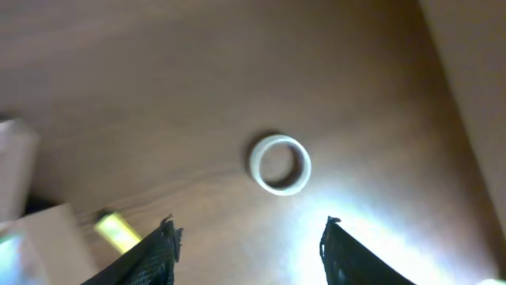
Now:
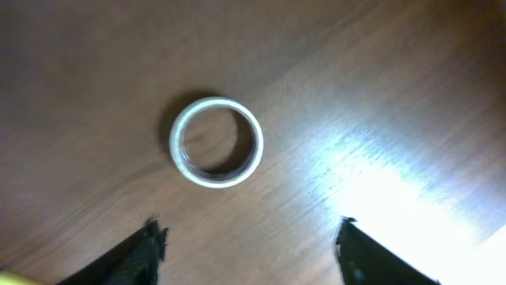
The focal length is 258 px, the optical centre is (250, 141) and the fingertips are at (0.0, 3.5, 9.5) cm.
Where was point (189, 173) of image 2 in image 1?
[260, 181]
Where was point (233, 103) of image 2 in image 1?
[298, 141]
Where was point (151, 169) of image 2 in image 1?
[228, 172]
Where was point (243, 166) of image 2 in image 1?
[295, 184]
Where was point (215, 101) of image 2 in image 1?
[286, 139]
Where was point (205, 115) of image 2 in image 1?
[278, 147]
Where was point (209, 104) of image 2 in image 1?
[283, 140]
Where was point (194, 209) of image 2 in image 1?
[252, 207]
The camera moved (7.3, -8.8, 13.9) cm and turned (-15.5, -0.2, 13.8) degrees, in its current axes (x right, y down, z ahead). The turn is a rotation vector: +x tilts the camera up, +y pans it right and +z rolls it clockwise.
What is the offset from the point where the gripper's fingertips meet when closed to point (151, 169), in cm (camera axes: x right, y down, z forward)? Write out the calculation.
Same point in image 1: (228, 172)
Lens distortion: small
Without the rotation = (228, 172) rotated by (15.5, 0.2, -13.8) degrees = (228, 107)
Parallax in x = 228 - 151 = 77 px
Pixels from centre = 228 - 250 = -22 px
Depth = (focal length × move right - pixels from centre × move ahead) / parallax = (258 × 7.3 - (-22) × 13.9) / 77 = (1883.4 - (-305.8)) / 77 = 2189.2 / 77 = 28.4 cm
Right of the camera = (x - centre x) × depth / focal length = (151 - 250) × 28.4 / 258 = -10.9 cm
Down from the camera = (y - centre y) × depth / focal length = (169 - 141) × 28.4 / 258 = 3.1 cm
From the fingertips = (right, down, depth) - fingertips = (-10.9, 3.1, 28.4) - (0.0, 3.5, 9.5) = (-10.9, -0.4, 18.9) cm
Between the fingers? no
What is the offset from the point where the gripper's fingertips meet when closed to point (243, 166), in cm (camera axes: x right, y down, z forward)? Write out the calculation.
Same point in image 1: (295, 184)
Lens distortion: small
Without the rotation = (295, 184) rotated by (15.5, 0.2, -13.8) degrees = (296, 102)
Parallax in y = 102 - 166 = -64 px
Pixels from centre = 102 - 141 = -39 px
Depth = (focal length × move down - pixels from centre × move ahead) / parallax = (258 × (-8.8) - (-39) × 13.9) / (-64) = (-2270.4 - (-542.1)) / (-64) = -1728.3 / (-64) = 27.0 cm
Right of the camera = (x - centre x) × depth / focal length = (243 - 250) × 27.0 / 258 = -0.7 cm
Down from the camera = (y - centre y) × depth / focal length = (166 - 141) × 27.0 / 258 = 2.6 cm
From the fingertips = (right, down, depth) - fingertips = (-0.7, 2.6, 27.0) - (0.0, 3.5, 9.5) = (-0.7, -0.9, 17.5) cm
Between the fingers? no
